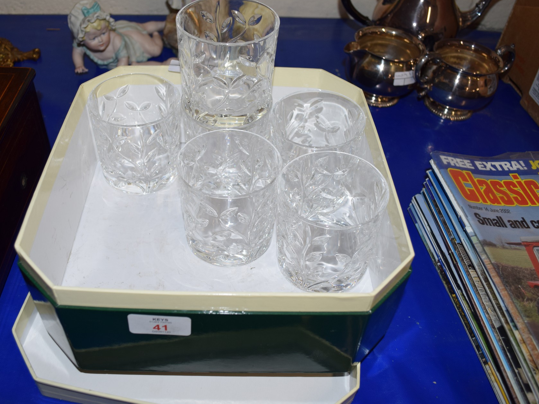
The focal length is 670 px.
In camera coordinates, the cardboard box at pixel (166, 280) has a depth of 0.472 meters.
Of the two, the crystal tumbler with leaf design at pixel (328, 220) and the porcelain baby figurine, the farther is the porcelain baby figurine.
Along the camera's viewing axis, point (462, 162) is 0.565 meters out.
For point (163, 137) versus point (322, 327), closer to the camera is point (322, 327).
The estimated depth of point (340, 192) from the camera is 0.501 meters.
